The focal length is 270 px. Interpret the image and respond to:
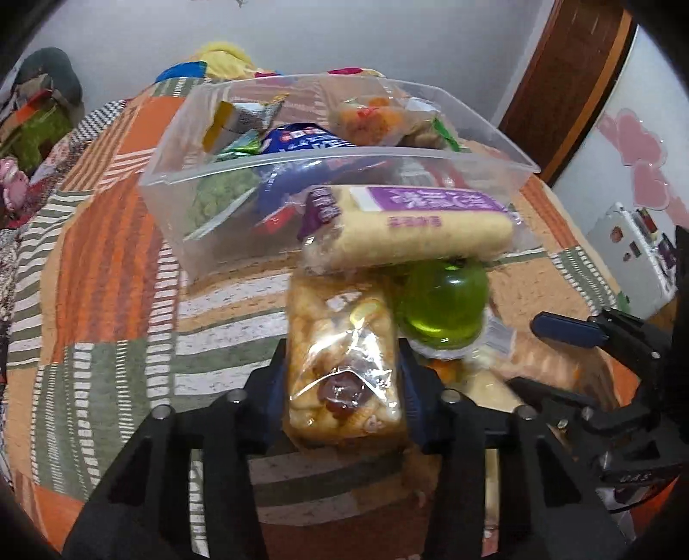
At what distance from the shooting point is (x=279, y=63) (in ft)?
3.485

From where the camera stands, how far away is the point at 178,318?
0.447 feet

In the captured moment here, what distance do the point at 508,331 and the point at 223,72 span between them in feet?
2.620

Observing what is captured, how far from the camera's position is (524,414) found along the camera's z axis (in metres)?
0.061

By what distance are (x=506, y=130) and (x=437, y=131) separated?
2239 millimetres

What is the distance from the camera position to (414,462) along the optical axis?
0.091 m

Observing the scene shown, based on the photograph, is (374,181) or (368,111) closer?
(374,181)

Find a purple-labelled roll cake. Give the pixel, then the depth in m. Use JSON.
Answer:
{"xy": [409, 224], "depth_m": 0.096}

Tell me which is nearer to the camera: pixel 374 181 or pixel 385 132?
pixel 374 181

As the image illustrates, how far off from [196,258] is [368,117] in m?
0.145

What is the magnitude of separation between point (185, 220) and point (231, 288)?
50 millimetres

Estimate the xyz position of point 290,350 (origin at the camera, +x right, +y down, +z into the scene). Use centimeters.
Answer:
(-2.2, 2.8, 10.0)

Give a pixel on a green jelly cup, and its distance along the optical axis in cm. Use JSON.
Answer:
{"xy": [444, 302], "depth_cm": 11.4}

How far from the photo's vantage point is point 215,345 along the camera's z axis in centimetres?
12.7

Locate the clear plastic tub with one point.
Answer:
(487,129)

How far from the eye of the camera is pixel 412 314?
0.122 m

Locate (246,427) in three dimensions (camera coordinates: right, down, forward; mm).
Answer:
(-30, 45, 67)

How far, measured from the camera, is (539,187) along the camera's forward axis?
0.276 meters

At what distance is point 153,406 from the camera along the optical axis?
0.336ft

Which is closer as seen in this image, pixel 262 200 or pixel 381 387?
pixel 381 387
